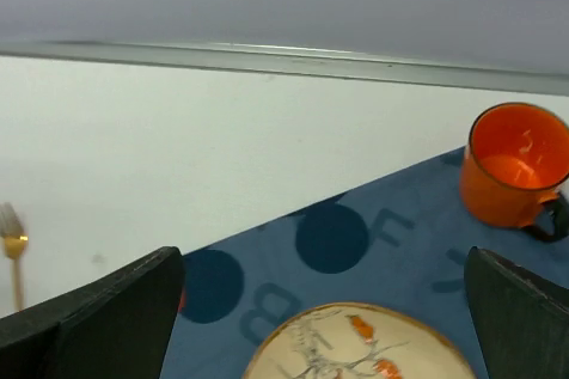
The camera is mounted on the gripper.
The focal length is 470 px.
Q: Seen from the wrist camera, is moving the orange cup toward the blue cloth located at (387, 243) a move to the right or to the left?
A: Left
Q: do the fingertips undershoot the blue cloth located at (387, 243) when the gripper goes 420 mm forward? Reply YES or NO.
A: NO
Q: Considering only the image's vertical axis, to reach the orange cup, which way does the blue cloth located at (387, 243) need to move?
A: Up
